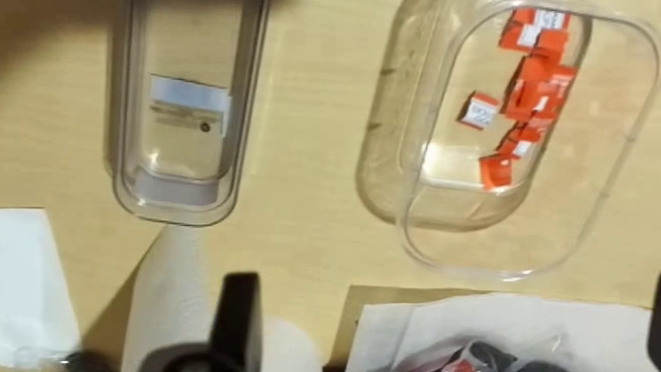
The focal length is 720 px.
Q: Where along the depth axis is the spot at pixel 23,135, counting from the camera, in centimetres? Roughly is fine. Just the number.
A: 51
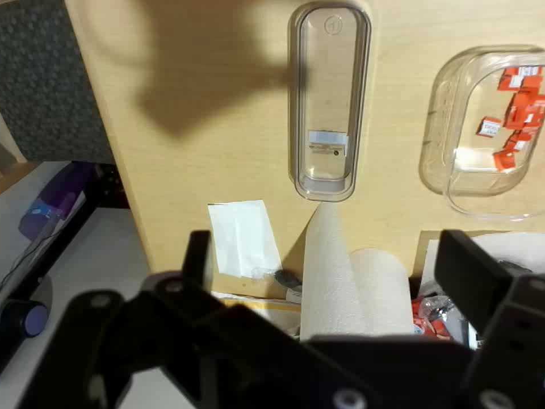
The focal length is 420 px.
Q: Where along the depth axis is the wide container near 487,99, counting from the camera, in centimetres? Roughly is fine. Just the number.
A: 52
